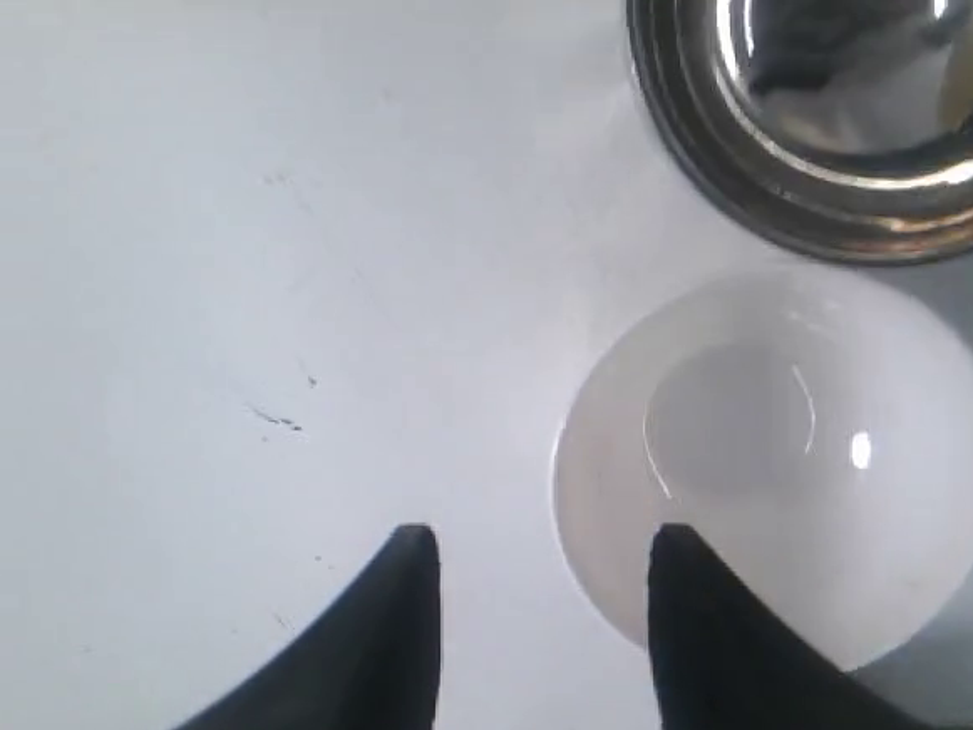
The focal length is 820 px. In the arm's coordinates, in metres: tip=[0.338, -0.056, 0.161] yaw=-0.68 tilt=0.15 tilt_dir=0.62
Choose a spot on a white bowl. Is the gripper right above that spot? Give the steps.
White bowl: at (797, 414)
Where the gripper would land: (520, 365)
Offset right in the image ≈ 0.091 m
Offset up in the image ≈ -0.017 m
Image right, in the arm's axes = (cos(yaw), sin(yaw)) = (cos(-0.68), sin(-0.68)) = (0.778, -0.629)
Image up, in the arm's axes = (-sin(yaw), cos(yaw)) = (0.629, 0.778)
Move = offset right · image right + offset up · image up = 0.091 · (0.778, -0.629) + (-0.017) · (0.629, 0.778) = (0.060, -0.070) m
New position = tip + move = (0.338, -0.056) + (0.060, -0.070) = (0.398, -0.126) m
Length of the move = √(0.060² + (-0.070)²) = 0.092 m
Lined up (within 0.02 m)? 0.092 ≥ 0.02, so no
